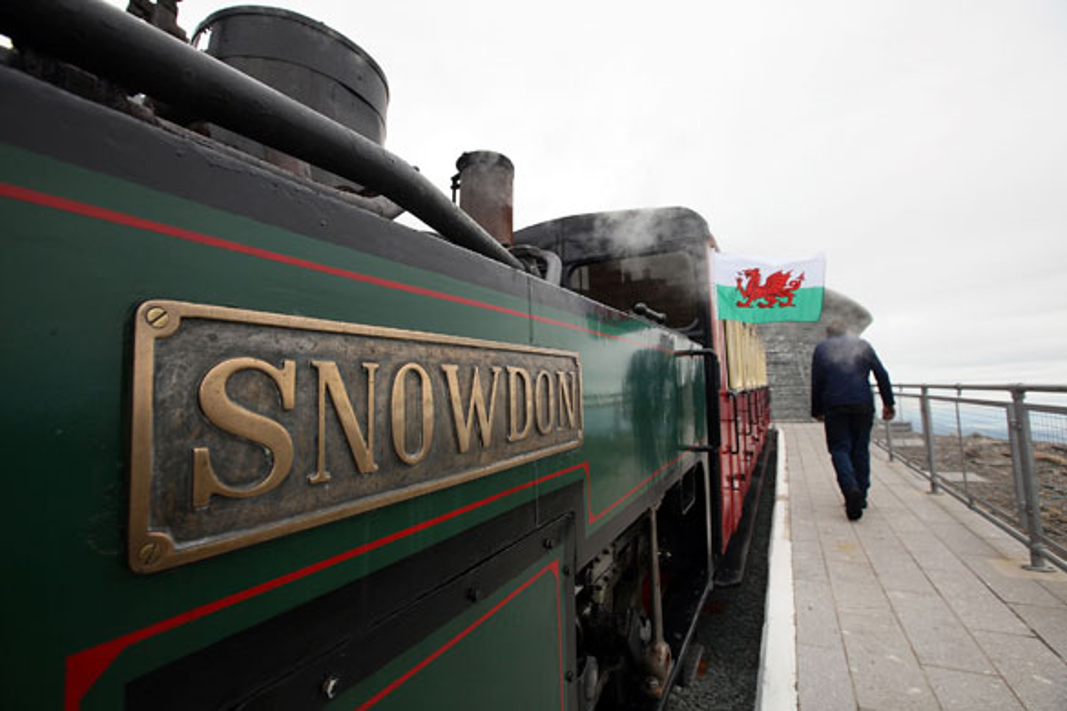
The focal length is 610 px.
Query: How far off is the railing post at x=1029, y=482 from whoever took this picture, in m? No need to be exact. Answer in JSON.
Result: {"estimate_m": 3.90}
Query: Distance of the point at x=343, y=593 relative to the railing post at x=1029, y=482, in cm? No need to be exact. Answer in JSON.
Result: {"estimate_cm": 440}
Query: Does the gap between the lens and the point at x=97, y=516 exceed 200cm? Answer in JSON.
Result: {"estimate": false}
